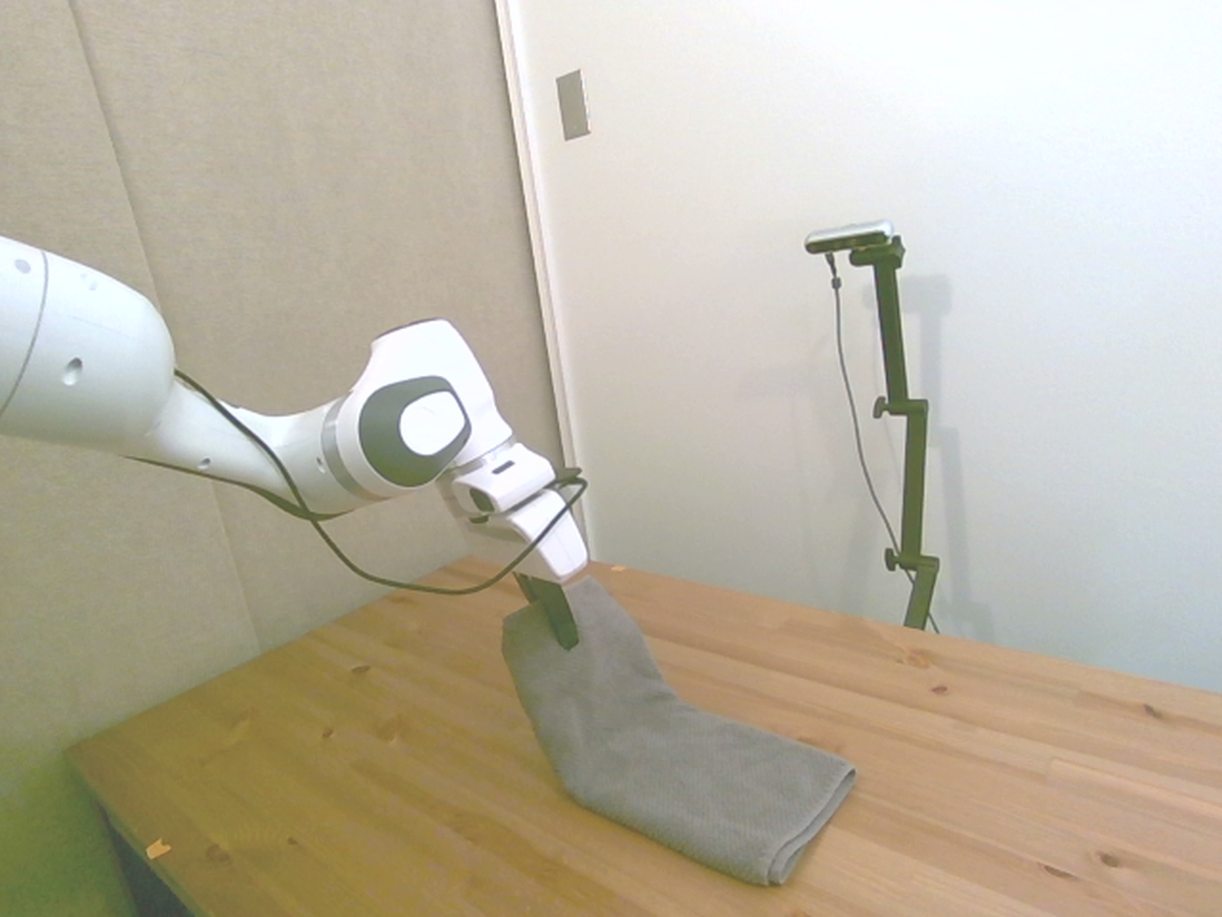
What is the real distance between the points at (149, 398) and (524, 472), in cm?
28.8
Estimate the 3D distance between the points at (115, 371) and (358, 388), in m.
0.195
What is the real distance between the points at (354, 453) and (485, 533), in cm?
19.9
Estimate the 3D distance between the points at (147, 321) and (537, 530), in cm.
32.2
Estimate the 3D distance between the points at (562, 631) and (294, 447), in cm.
30.7
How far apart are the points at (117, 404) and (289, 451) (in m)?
0.193
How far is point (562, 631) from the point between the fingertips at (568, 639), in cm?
1.9
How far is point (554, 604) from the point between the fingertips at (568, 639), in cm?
4.9
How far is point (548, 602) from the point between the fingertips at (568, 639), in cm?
5.5
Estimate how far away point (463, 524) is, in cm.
79.6
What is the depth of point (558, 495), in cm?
66.4
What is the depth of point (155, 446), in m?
0.537
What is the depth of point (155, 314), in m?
0.472
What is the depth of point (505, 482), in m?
0.653
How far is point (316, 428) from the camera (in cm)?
61.7
